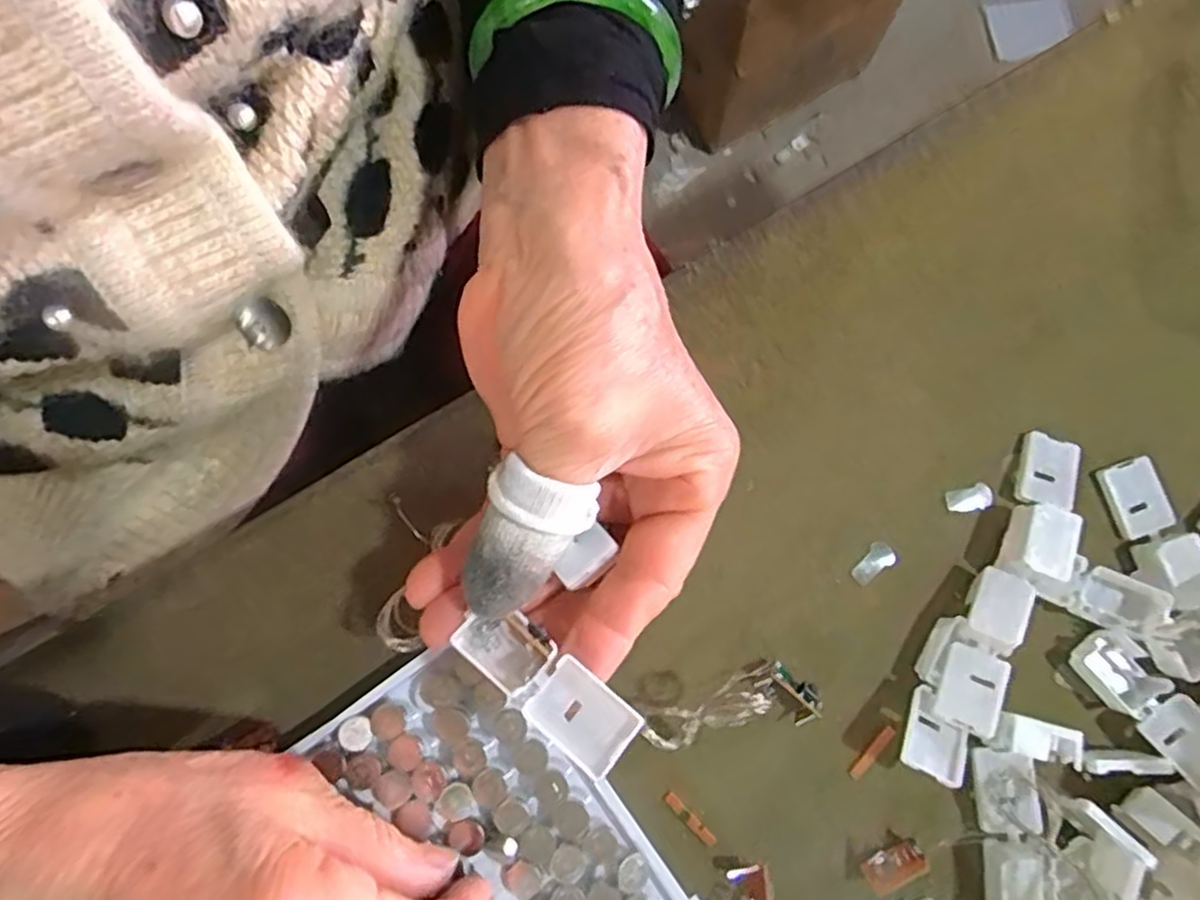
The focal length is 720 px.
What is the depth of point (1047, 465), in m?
0.26
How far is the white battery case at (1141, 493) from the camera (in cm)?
26.4
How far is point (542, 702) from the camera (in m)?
0.19
